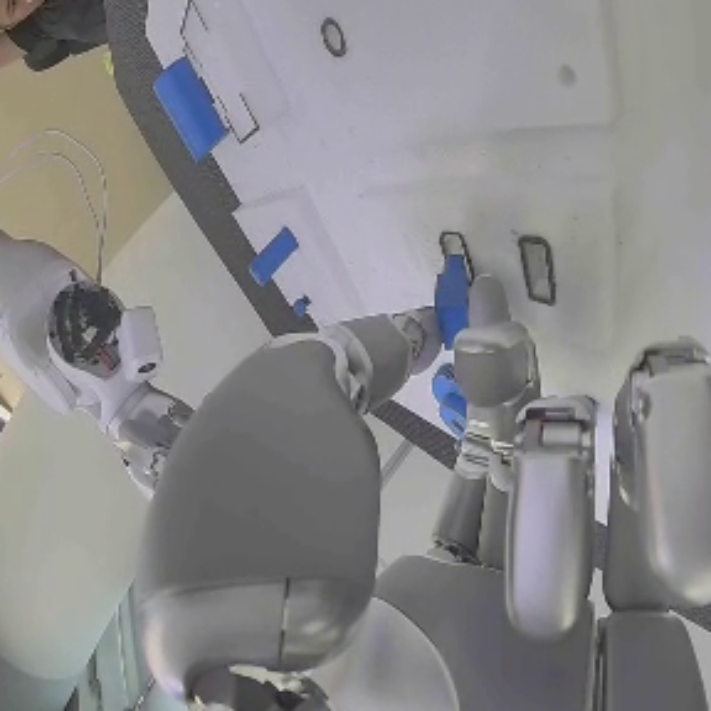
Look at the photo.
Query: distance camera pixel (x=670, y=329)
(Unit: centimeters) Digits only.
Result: 7.5
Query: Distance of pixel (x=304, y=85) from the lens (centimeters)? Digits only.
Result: 13.3
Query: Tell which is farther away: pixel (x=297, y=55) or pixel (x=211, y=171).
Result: pixel (x=211, y=171)
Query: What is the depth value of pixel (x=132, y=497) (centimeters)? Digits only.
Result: 127.6
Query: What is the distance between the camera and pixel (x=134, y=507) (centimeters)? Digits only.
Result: 128.8
